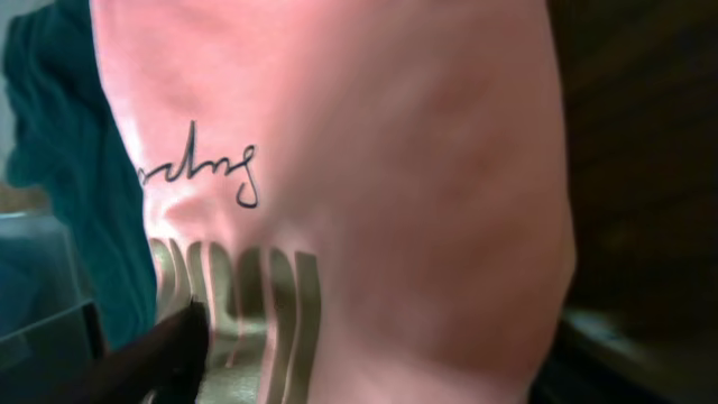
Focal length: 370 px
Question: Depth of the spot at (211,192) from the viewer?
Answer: around 102 mm

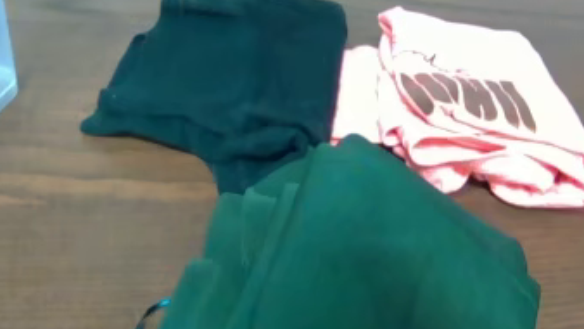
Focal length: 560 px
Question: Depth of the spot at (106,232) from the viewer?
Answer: around 294 mm

